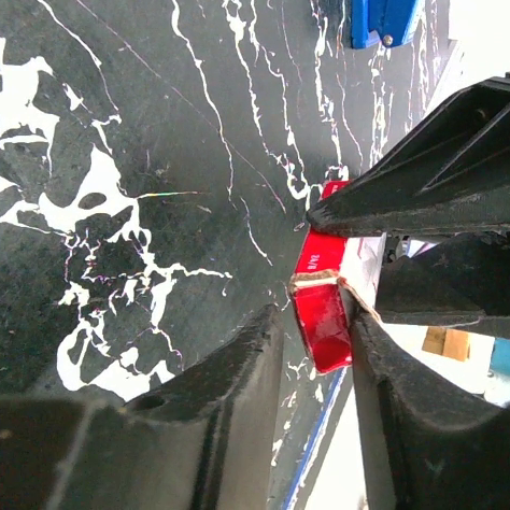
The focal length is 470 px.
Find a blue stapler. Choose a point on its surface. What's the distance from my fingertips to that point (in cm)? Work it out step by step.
Where the fingertips would meet: at (314, 311), depth ≈ 14.9 cm
Blue stapler: at (385, 30), depth ≈ 28.4 cm
Ahead = object depth - fingertip depth = 28.4 - 14.9 = 13.5 cm
Right of the fingertips ≈ 4.2 cm
Down from the fingertips ≈ -15.6 cm
Total distance = sqrt(ahead^2 + right^2 + down^2) = sqrt(13.5^2 + 4.2^2 + (-15.6)^2) = 21.1 cm
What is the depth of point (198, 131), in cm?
17.4
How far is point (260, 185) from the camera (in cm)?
22.4
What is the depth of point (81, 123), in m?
0.128
